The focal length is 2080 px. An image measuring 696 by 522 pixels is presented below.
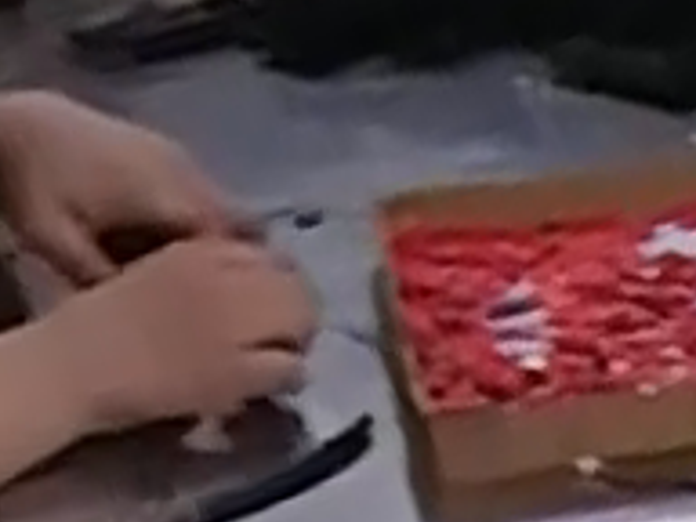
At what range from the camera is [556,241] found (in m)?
1.147

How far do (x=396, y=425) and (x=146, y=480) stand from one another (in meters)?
0.117

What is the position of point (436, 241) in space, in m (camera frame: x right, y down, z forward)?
(0.050, -0.011, 1.193)

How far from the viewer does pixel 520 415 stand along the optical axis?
3.045 ft

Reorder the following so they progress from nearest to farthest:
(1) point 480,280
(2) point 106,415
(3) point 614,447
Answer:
(3) point 614,447, (2) point 106,415, (1) point 480,280

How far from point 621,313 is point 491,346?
0.073 m

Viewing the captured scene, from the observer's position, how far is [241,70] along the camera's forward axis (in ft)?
5.777

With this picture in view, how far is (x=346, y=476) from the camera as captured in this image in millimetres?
926

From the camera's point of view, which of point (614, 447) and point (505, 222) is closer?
point (614, 447)

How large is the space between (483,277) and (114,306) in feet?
0.815

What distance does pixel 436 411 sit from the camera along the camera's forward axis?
955mm

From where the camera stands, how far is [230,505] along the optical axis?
92.0 cm

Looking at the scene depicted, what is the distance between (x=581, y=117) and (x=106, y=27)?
0.565 meters

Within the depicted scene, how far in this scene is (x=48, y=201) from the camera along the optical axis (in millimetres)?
1155

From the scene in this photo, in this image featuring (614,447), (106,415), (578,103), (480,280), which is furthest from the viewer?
(578,103)

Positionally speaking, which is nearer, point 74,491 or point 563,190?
point 74,491

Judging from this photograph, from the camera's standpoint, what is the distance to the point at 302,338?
103.0 centimetres

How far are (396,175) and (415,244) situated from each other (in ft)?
1.468

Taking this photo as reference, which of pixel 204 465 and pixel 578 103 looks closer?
pixel 204 465

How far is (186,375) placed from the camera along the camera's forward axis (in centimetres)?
99.9

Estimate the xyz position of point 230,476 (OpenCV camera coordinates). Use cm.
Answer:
(-5.4, 10.0, 97.9)

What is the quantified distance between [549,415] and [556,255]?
231mm

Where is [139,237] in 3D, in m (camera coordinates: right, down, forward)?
(-0.111, -0.012, 1.142)
